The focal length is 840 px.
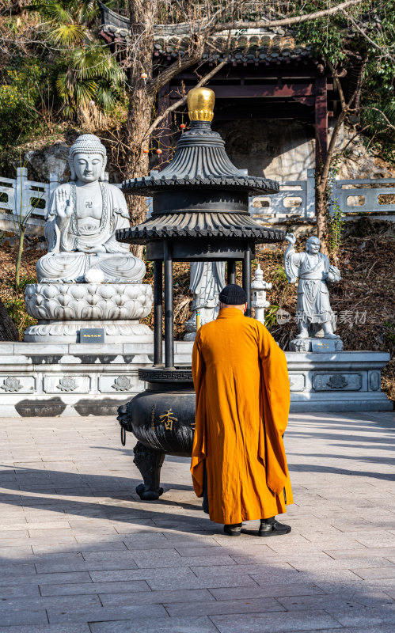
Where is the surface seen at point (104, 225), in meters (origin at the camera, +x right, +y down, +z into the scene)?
(-1.40, -1.37, 12.70)

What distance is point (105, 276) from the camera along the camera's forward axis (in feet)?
39.8

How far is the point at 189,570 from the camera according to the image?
14.1 feet

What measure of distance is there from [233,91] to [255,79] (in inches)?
22.4

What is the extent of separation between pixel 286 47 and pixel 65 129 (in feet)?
20.4

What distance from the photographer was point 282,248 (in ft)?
61.8

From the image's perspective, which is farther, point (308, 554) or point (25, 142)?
point (25, 142)

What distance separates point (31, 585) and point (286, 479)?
170 centimetres

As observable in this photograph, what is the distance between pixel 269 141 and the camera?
896 inches

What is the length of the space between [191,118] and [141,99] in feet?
34.5

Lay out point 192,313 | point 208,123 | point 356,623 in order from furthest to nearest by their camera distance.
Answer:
point 192,313
point 208,123
point 356,623

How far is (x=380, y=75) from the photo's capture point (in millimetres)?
19531

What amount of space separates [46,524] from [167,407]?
1.14 metres

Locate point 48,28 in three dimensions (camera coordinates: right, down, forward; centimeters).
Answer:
(-374, -723, 2123)

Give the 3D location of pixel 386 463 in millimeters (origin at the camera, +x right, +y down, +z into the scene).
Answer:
(1698, 1318, 7582)

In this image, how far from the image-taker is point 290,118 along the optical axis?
2159 centimetres

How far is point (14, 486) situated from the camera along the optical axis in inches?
256

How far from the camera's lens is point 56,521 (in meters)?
5.38

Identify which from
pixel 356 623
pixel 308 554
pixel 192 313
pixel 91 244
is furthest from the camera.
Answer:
pixel 192 313

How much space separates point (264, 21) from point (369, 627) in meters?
13.3

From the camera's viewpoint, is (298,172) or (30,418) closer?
(30,418)

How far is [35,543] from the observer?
485cm

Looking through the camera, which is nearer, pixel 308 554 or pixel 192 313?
pixel 308 554
